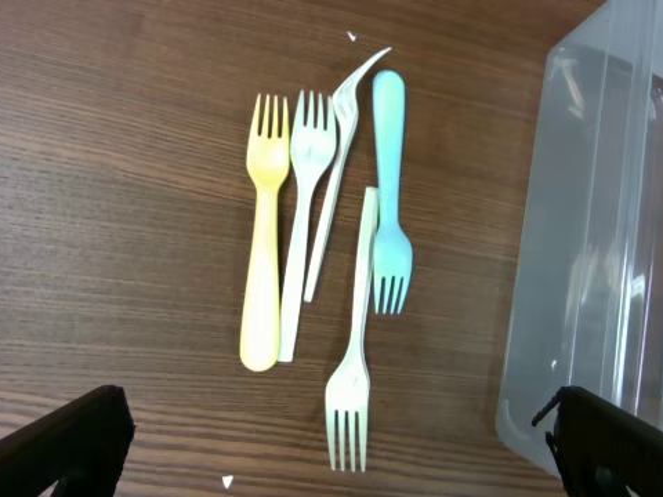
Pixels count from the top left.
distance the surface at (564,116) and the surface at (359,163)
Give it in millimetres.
The distance is about 151 mm.
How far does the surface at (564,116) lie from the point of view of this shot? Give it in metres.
0.308 m, roughly.
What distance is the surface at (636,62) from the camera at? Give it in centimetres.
Its depth is about 23.8 cm.
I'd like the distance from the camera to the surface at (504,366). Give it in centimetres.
Somewhere near 29.5 cm.
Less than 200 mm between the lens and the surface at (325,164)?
no
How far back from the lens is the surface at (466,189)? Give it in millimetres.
It's 303 mm away.
